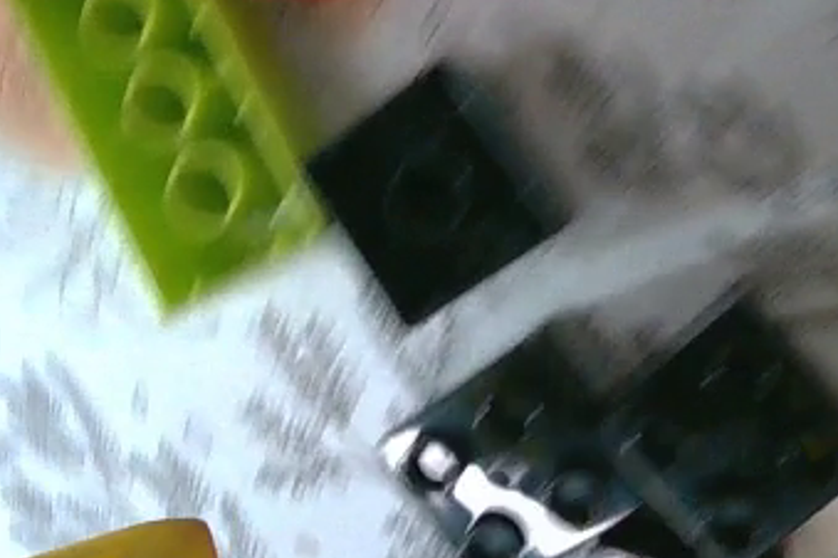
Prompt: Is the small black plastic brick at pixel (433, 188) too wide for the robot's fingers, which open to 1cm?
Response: yes

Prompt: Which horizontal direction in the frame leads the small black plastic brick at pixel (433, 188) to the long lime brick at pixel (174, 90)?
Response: left

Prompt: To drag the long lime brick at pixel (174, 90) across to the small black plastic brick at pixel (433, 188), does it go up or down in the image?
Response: down

